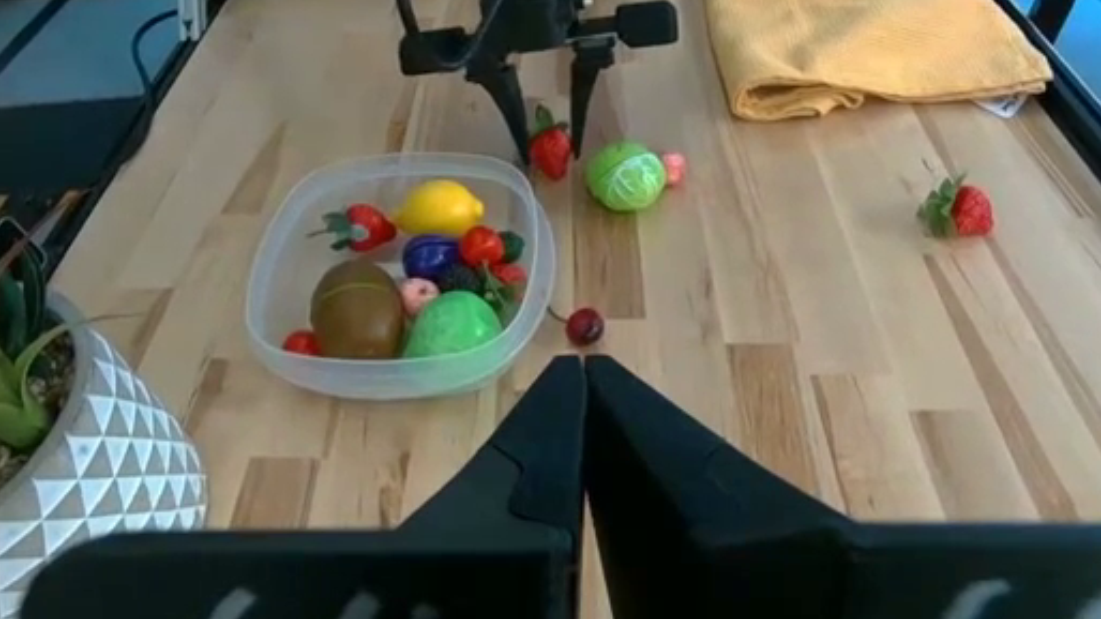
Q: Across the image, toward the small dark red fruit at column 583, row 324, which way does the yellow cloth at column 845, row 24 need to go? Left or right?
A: left
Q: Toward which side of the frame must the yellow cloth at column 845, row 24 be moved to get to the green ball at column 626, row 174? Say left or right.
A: left
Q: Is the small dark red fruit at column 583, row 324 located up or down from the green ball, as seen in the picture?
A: down
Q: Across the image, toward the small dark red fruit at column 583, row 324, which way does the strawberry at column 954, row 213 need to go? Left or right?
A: left
